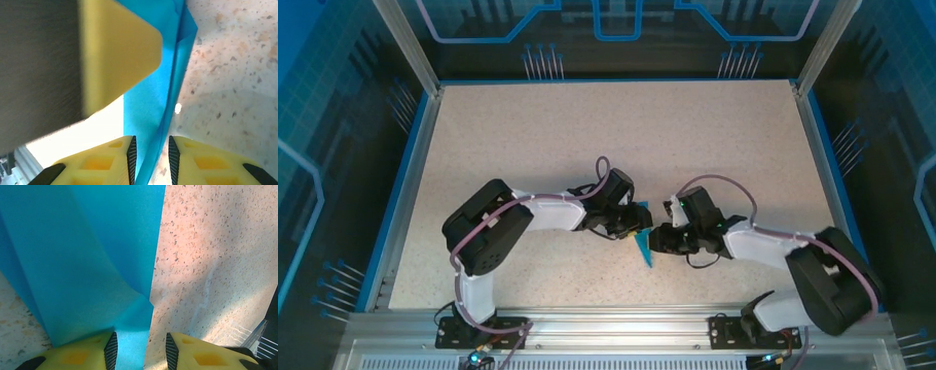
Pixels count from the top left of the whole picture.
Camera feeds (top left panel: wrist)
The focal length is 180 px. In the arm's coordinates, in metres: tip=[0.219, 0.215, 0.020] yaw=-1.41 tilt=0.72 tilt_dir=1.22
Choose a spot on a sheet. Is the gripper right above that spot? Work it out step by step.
Sheet: pixel (169, 24)
Where the gripper would land: (168, 134)
Offset right in the image ≈ 0.003 m
Offset up in the image ≈ 0.060 m
Image right, in the arm's axes = (cos(yaw), sin(yaw)) = (cos(-1.41), sin(-1.41)) = (0.160, -0.987)
Image up, in the arm's axes = (-sin(yaw), cos(yaw)) = (0.987, 0.160)
Move = offset right × image right + offset up × image up = 0.003 × (0.160, -0.987) + 0.060 × (0.987, 0.160) = (0.060, 0.007) m
New position = tip + move = (0.219, 0.215) + (0.060, 0.007) = (0.279, 0.222) m
Distance to move = √(0.060² + 0.007²) = 0.060 m
Lined up (within 0.02 m)? 0.060 ≥ 0.02, so no
